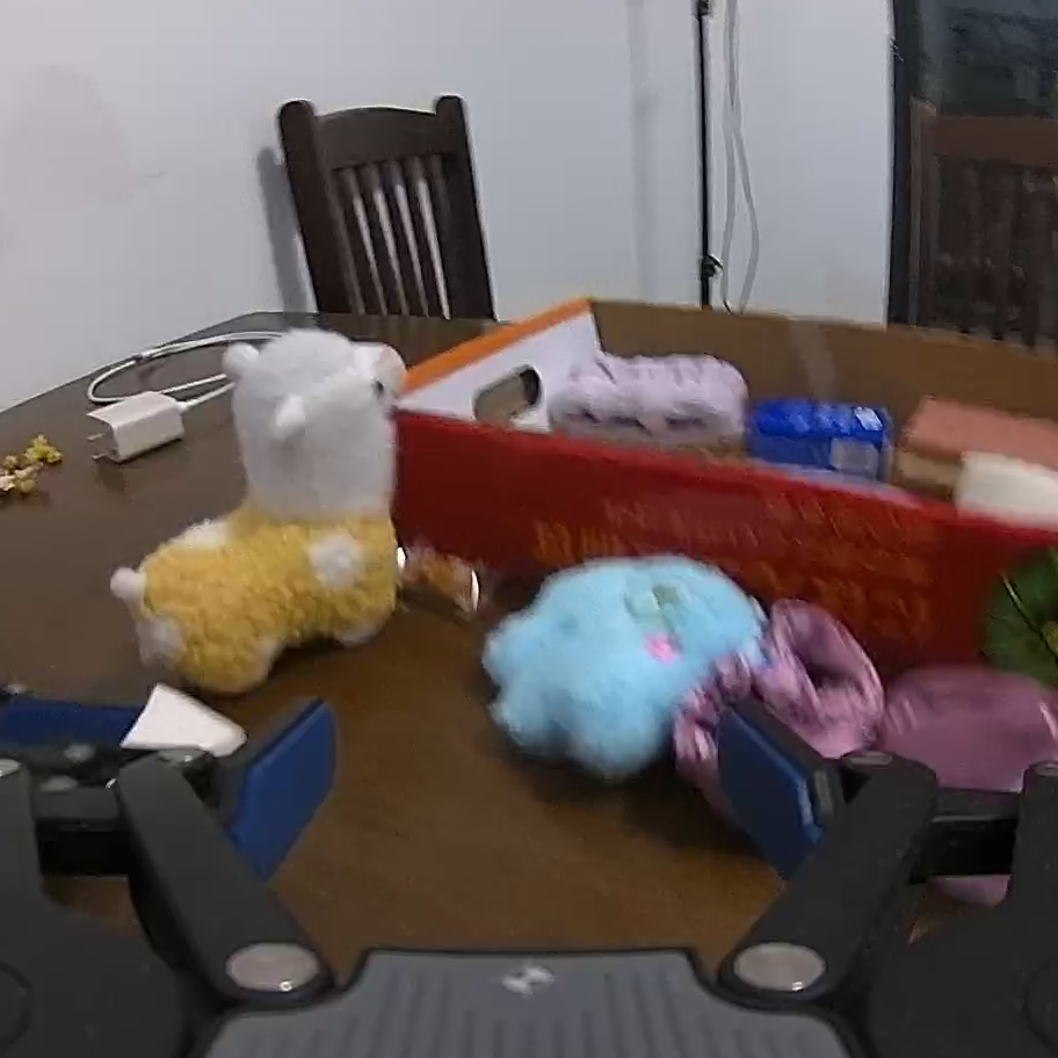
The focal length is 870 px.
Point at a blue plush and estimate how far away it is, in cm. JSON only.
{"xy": [595, 671], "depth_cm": 24.8}
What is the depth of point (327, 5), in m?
0.94
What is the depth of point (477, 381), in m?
0.43
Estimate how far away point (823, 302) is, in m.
1.89
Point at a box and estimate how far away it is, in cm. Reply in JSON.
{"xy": [930, 582], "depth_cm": 26.2}
